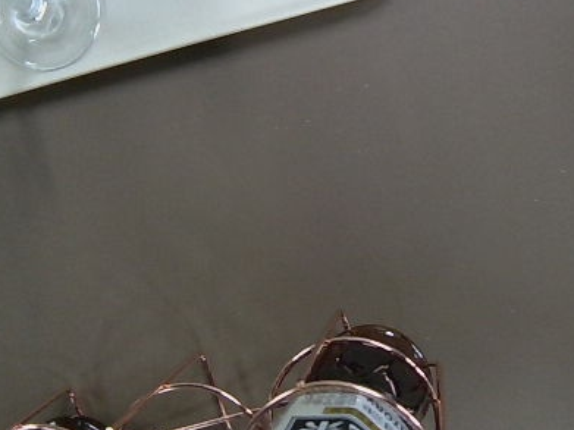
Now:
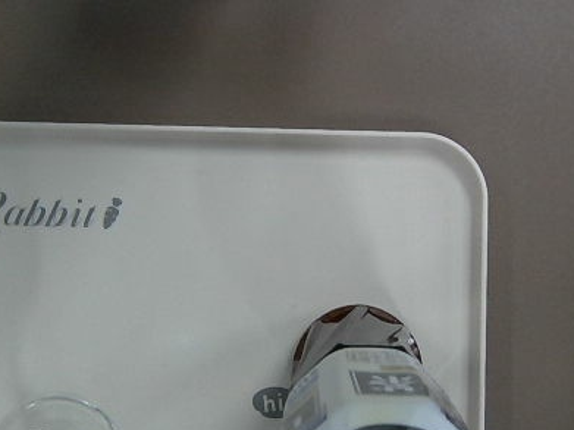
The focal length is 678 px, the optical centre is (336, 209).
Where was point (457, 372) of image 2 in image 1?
out of view
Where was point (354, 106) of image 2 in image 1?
out of view
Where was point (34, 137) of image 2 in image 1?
out of view
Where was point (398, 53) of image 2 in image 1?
out of view
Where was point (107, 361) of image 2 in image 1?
out of view
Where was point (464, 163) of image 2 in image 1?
out of view
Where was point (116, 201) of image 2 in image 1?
out of view
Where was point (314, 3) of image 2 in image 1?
out of view
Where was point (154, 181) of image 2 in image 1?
out of view
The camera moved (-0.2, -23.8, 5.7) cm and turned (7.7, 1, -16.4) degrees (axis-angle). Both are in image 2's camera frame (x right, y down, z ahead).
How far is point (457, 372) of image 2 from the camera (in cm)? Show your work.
Match in image 1: out of view, so can't triangulate
Estimated depth ≈ 34.9 cm
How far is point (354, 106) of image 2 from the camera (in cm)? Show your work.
Match in image 1: out of view, so can't triangulate
Estimated depth ≈ 35.8 cm
